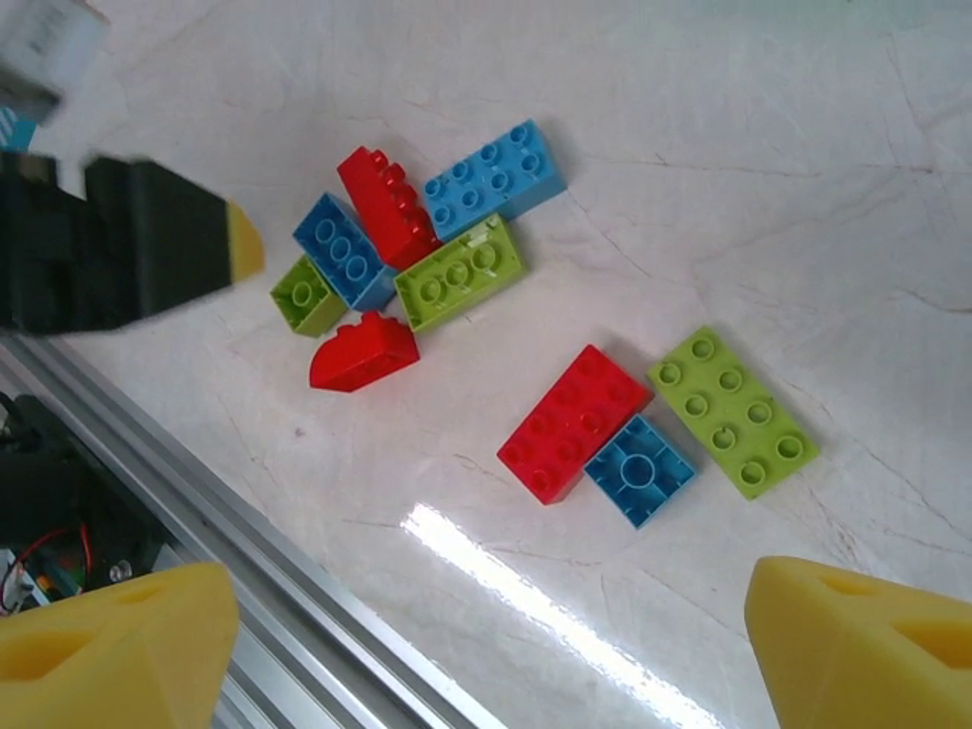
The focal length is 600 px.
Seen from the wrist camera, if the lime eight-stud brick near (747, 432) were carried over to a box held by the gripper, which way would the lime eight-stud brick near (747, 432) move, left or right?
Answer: Left
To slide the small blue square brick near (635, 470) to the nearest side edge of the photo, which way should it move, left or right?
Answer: Right
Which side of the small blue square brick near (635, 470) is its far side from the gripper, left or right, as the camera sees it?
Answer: Right
